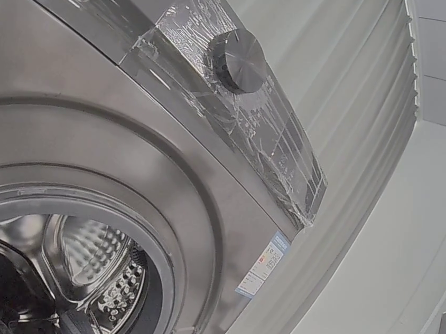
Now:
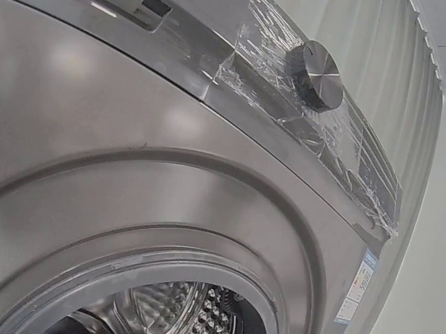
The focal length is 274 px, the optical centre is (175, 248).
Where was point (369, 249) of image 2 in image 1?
[280, 232]
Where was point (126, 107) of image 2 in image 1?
[50, 61]
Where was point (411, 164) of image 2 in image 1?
[366, 177]
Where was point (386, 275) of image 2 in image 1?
[320, 271]
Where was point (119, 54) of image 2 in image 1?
[53, 17]
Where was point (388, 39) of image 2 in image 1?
[373, 55]
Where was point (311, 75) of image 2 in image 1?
[229, 59]
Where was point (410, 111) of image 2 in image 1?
[377, 127]
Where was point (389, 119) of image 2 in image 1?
[354, 129]
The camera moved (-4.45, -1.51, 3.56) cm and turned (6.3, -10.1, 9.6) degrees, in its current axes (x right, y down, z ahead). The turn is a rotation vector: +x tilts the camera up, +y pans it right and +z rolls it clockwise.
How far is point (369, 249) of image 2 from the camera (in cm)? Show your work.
Same point in image 1: (280, 232)
Lens distortion: too large to triangulate
Depth by eye ≈ 32.6 cm
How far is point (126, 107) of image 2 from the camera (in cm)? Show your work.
Same point in image 1: (50, 61)
Lens distortion: too large to triangulate
Depth by eye ≈ 14.0 cm
